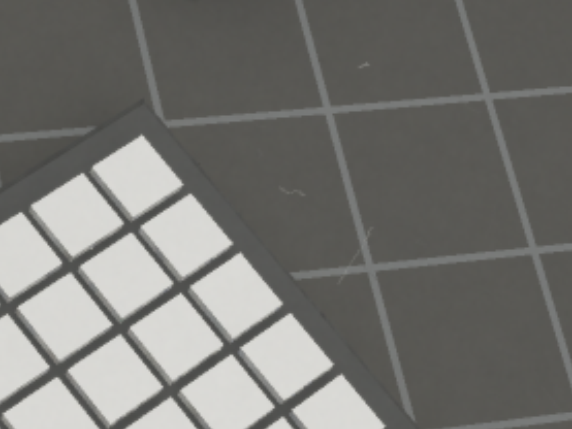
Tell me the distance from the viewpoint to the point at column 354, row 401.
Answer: about 56.3 cm
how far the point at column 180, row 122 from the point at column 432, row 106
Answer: about 6.9 cm
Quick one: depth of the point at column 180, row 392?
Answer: about 55.3 cm
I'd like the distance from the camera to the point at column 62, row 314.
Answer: about 55.2 cm
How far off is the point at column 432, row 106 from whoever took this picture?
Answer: about 62.6 cm
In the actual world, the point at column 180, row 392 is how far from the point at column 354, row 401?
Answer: about 4.2 cm
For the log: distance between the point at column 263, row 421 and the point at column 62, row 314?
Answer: about 5.3 cm
